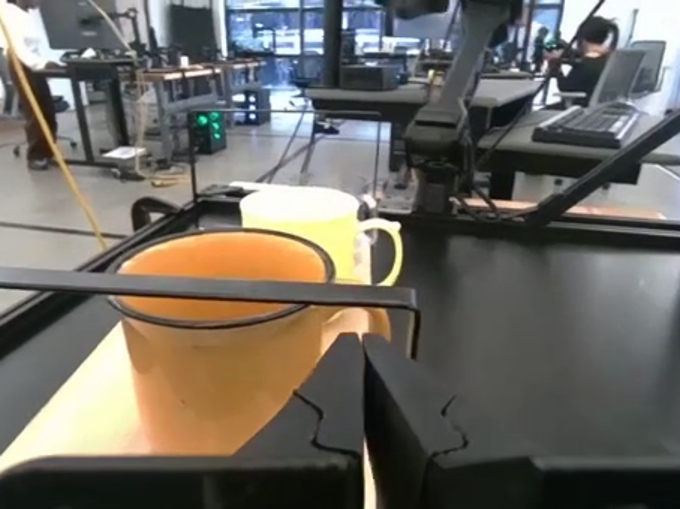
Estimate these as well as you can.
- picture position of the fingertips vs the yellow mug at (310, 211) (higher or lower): Lower.
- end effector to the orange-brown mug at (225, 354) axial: 8.6 cm.
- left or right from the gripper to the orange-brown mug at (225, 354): Left.
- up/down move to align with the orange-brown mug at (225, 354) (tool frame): Down: 4.7 cm.
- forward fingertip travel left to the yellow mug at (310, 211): 22.8 cm.
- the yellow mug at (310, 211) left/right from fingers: Left: 1.5 cm.
